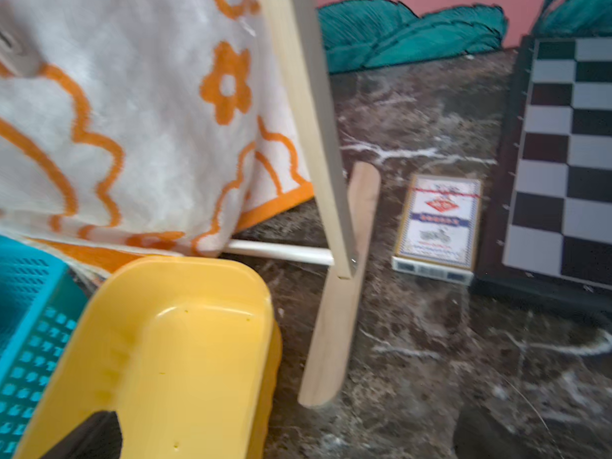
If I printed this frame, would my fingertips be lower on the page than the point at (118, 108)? yes
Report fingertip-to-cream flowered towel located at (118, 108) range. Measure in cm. 16.7 centimeters
